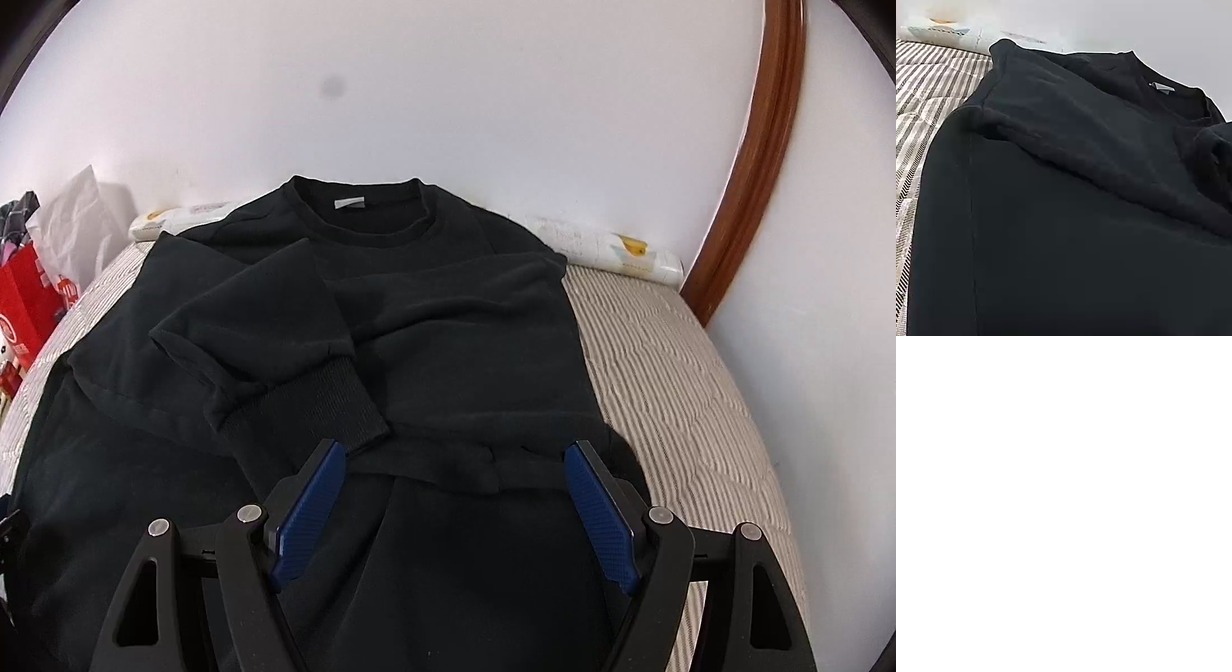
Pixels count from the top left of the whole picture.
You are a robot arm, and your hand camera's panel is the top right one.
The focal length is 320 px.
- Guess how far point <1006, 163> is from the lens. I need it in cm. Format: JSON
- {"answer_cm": 20.3}
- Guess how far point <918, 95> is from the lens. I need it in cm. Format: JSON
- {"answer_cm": 28.0}
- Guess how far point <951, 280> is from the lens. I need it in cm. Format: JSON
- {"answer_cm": 12.2}
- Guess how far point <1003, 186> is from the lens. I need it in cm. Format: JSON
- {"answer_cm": 18.4}
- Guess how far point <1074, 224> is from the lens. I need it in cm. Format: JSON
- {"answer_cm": 18.1}
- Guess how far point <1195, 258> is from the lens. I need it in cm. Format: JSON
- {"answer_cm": 20.0}
